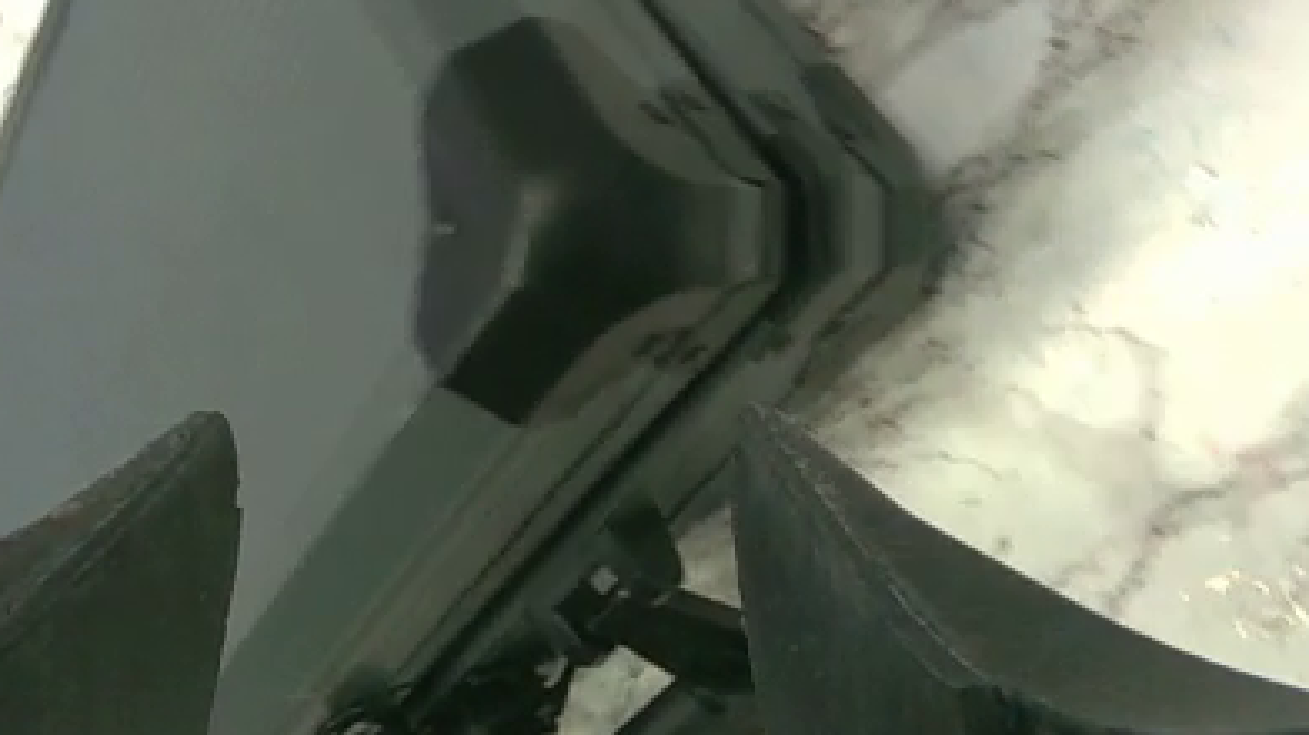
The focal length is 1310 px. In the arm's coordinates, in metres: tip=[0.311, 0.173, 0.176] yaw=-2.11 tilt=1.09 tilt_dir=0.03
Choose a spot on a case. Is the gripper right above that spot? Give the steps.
Case: pixel (425, 158)
Going straight down, the gripper lands at: (1094, 353)
Offset right in the image ≈ -0.066 m
Offset up in the image ≈ 0.038 m
Image right, in the arm's axes = (cos(yaw), sin(yaw)) = (cos(-2.11), sin(-2.11)) = (-0.513, -0.858)
Image up, in the arm's axes = (-sin(yaw), cos(yaw)) = (0.858, -0.513)
Move = offset right × image right + offset up × image up = -0.066 × (-0.513, -0.858) + 0.038 × (0.858, -0.513) = (0.066, 0.037) m
Goal = tip + move = (0.311, 0.173) + (0.066, 0.037) = (0.377, 0.210) m
Distance to move = √(0.066² + 0.037²) = 0.076 m
Lined up (within 0.02 m)? 0.076 ≥ 0.02, so no
